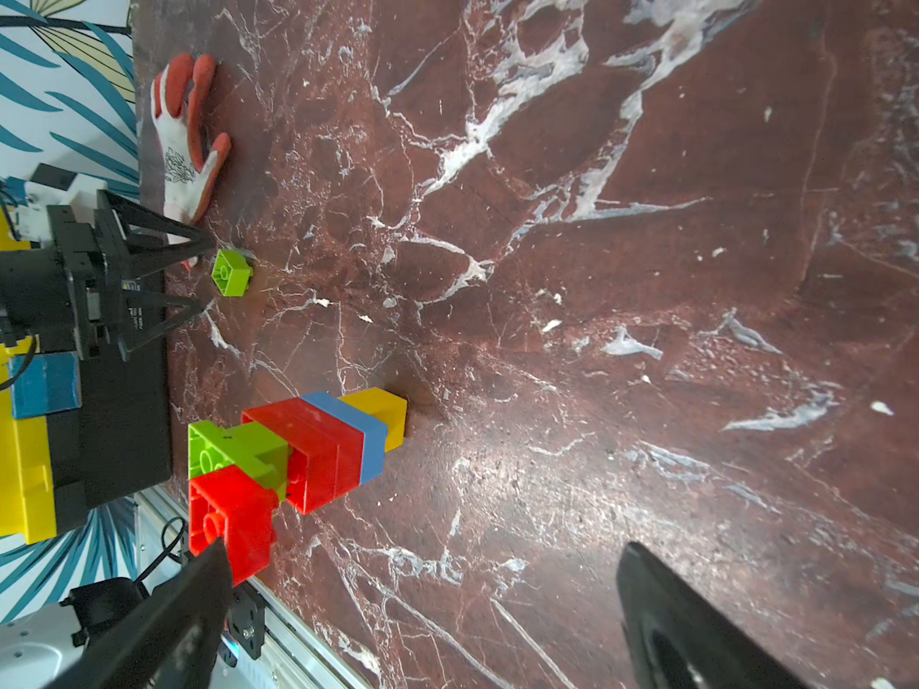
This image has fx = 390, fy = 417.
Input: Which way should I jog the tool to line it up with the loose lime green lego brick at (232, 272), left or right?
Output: Left, as far as I can tell.
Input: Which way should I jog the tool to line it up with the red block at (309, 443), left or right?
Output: Left, as far as I can tell.
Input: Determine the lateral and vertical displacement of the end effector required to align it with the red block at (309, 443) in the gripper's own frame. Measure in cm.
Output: You'd move 6.1 centimetres left and 4.8 centimetres down.
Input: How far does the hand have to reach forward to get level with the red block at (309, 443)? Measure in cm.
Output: About 9.6 centimetres, forward only.
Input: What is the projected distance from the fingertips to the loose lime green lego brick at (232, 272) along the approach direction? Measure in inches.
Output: Around 11.7 inches forward.
